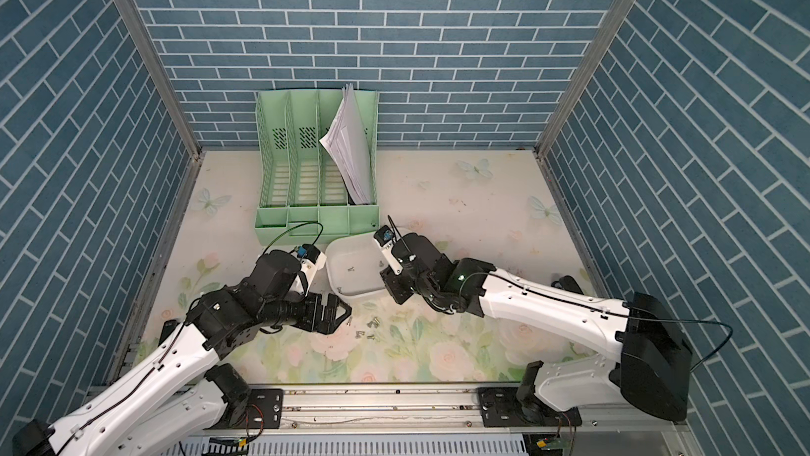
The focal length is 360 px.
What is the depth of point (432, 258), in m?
0.616
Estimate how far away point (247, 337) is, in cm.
53.6
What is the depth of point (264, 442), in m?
0.718
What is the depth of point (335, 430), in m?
0.731
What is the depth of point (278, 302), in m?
0.604
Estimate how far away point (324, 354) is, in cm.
82.2
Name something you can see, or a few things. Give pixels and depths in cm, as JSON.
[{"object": "aluminium base rail", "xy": [342, 410], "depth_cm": 76.4}]
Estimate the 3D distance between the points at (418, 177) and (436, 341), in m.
0.497
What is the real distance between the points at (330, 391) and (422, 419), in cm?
19.7
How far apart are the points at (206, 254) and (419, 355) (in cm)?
60.1
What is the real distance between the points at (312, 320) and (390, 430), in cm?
31.9
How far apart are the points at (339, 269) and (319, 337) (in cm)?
17.2
